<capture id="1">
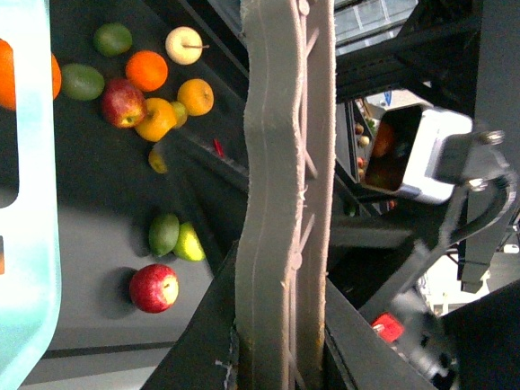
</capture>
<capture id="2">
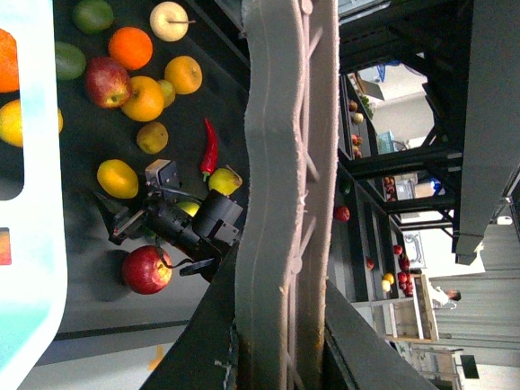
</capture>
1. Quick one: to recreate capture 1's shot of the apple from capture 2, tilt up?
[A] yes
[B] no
[A] yes
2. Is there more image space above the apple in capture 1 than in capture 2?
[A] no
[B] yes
[B] yes
